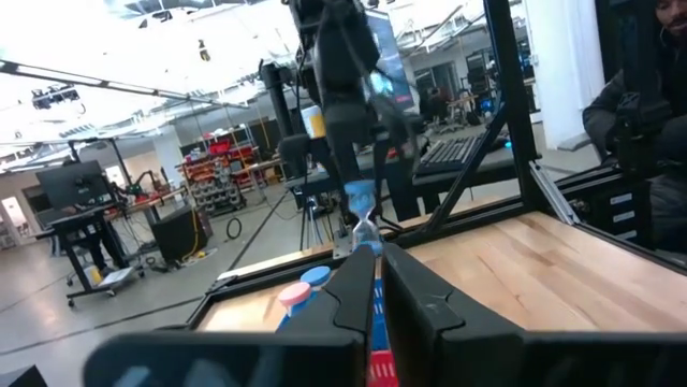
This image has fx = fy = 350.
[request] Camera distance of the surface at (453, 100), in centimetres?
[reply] Measured from the camera, the surface at (453, 100) is 496.2cm away.
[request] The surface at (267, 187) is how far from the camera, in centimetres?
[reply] The camera is separated from the surface at (267, 187) by 552.6cm.
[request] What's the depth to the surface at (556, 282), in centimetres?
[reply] The surface at (556, 282) has a depth from the camera of 47.7cm.
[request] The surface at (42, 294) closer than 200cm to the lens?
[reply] nope
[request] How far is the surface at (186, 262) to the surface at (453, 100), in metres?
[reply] The distance of the surface at (186, 262) from the surface at (453, 100) is about 4.148m.
